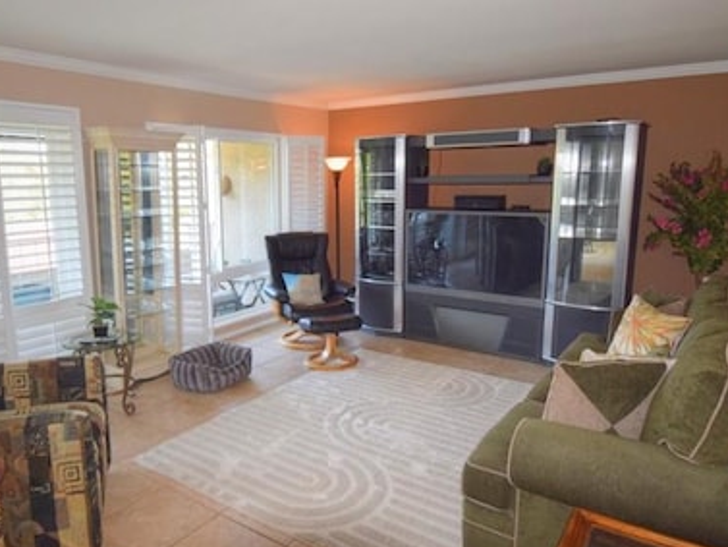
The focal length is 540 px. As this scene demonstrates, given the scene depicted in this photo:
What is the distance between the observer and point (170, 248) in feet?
13.9

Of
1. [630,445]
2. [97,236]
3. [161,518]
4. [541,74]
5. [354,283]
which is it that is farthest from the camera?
[354,283]

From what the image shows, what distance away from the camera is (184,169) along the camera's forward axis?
14.6 ft

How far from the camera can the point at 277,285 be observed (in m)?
5.09

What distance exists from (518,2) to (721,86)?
2609 mm

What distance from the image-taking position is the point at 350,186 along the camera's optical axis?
20.6 feet

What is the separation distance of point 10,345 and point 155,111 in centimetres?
212

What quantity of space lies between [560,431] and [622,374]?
32cm

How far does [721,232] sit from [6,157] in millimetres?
4887

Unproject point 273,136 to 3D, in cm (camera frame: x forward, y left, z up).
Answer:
(549, 96, 142)

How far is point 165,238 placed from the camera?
4.23 meters

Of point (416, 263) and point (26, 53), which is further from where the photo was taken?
point (416, 263)

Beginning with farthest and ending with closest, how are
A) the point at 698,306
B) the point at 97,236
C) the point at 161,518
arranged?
the point at 97,236
the point at 698,306
the point at 161,518

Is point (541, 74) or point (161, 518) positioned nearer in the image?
point (161, 518)

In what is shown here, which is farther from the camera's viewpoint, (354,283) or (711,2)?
(354,283)

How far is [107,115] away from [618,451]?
3.91 meters

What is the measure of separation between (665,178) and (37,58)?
4675 millimetres

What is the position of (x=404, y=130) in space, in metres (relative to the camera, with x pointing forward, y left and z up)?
(5.79, -0.40, 1.52)

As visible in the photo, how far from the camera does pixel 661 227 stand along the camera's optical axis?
14.1 ft

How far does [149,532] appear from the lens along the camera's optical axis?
2.32m

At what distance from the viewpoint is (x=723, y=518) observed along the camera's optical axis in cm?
168

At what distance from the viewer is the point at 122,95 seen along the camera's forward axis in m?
4.02

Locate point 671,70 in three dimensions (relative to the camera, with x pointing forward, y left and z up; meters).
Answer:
(4.48, -2.38, 1.60)
